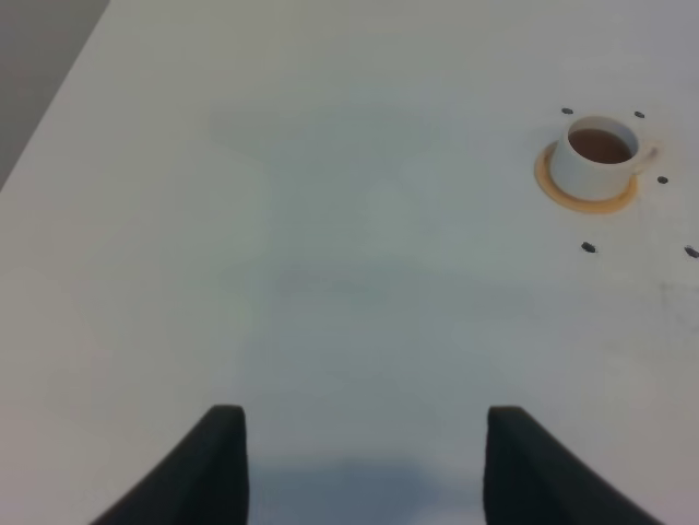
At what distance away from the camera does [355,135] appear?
0.487 m

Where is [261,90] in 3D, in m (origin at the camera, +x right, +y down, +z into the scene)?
(-0.073, -0.137, 0.518)

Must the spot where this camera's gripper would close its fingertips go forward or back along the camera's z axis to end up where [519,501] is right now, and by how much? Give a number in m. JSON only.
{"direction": "back", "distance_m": 0.022}

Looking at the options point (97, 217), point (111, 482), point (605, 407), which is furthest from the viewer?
point (97, 217)

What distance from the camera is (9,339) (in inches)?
14.71

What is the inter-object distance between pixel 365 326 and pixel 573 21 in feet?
1.213

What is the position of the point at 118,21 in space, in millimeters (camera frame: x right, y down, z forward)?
(-204, -211, 576)

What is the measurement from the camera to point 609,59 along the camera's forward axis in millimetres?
548

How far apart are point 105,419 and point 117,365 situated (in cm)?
3.1

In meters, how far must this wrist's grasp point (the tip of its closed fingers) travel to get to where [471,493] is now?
0.220

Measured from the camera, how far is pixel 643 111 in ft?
1.661

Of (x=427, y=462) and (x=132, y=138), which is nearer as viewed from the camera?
(x=427, y=462)

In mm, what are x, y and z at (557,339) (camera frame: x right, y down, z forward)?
(114, 41, 377)

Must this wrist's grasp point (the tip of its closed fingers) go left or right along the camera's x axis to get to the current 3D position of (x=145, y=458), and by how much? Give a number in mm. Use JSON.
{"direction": "left", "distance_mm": 107}

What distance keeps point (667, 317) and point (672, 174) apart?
126mm

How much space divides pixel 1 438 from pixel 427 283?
0.244 meters

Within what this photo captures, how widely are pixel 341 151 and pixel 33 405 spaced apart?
0.835 feet

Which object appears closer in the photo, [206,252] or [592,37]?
[206,252]

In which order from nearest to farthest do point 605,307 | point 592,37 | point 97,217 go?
point 605,307, point 97,217, point 592,37

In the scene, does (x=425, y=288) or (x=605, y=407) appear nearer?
(x=605, y=407)

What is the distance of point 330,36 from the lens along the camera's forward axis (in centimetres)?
56.7

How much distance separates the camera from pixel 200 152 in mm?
473

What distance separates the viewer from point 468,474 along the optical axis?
32.8cm

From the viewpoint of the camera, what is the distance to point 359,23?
0.580 meters

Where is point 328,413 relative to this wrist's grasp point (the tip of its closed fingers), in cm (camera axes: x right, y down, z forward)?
(-1.8, 4.7, 22.3)

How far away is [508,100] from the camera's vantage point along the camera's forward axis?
51.4 cm

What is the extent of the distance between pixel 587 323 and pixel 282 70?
1.017 ft
